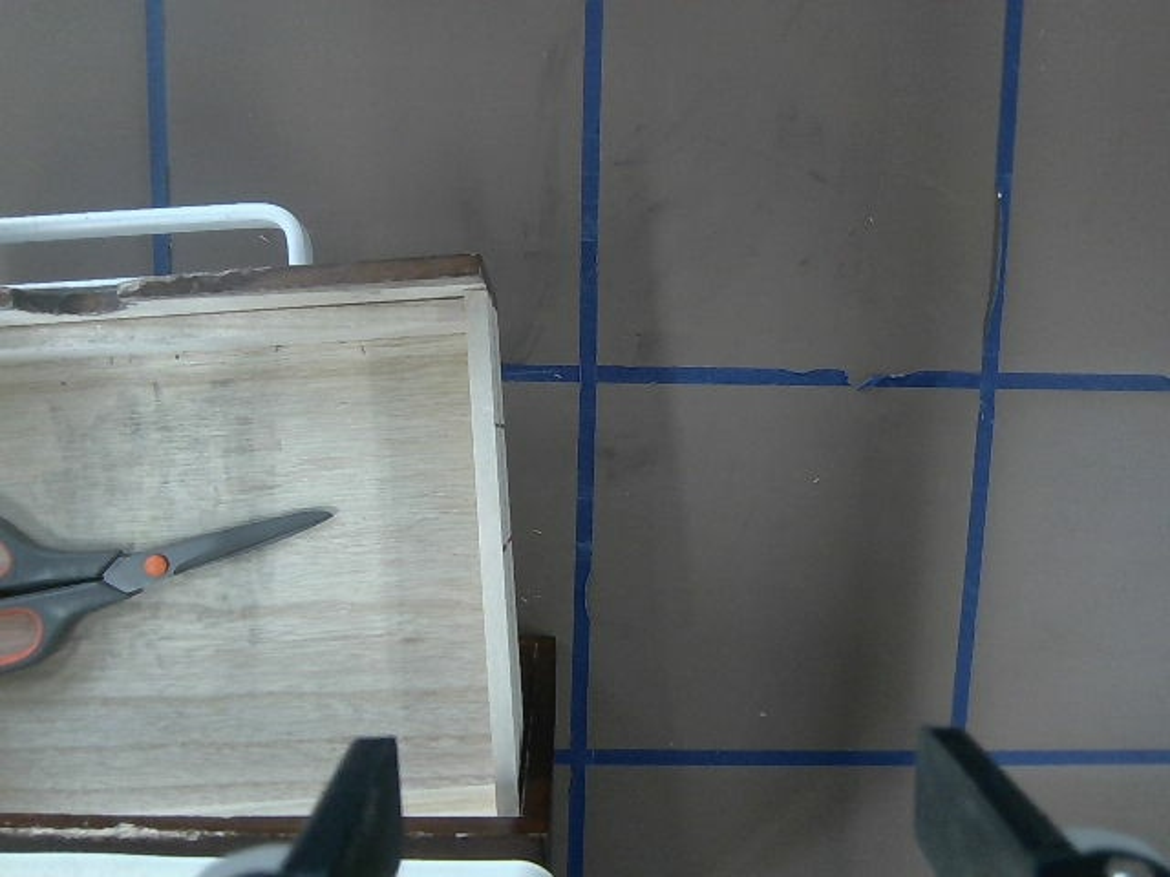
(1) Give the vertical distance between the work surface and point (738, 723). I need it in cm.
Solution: 0.0 cm
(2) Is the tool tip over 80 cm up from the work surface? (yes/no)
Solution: no
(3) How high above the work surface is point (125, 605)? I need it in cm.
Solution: 12.3 cm
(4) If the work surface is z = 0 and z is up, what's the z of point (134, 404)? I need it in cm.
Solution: 10.9 cm
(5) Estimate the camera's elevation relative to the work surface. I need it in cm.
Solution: 49.2 cm
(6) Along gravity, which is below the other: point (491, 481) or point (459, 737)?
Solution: point (459, 737)
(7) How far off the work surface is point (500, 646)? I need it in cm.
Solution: 15.7 cm
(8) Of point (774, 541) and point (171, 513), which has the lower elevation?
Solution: point (774, 541)
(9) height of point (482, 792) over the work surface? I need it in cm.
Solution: 13.3 cm
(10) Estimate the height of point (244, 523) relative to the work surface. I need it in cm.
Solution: 11.7 cm
